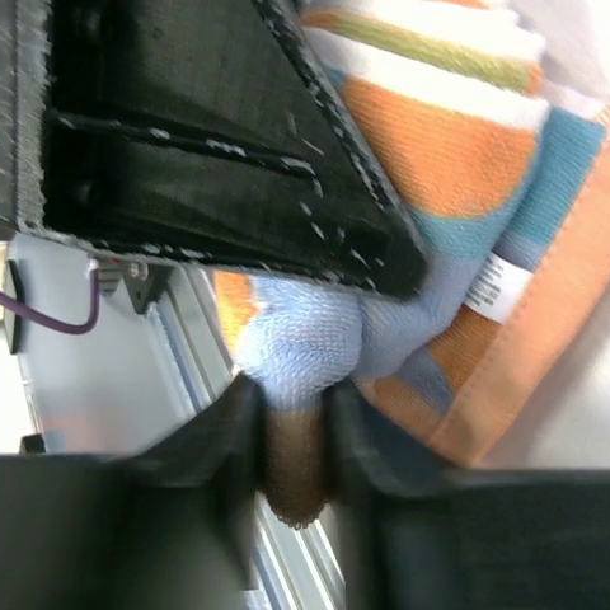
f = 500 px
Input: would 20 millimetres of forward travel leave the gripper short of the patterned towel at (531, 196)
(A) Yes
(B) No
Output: B
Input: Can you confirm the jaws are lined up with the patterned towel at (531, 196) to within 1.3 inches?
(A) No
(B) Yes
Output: A
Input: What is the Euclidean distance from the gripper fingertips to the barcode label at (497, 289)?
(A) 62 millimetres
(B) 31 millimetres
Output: A
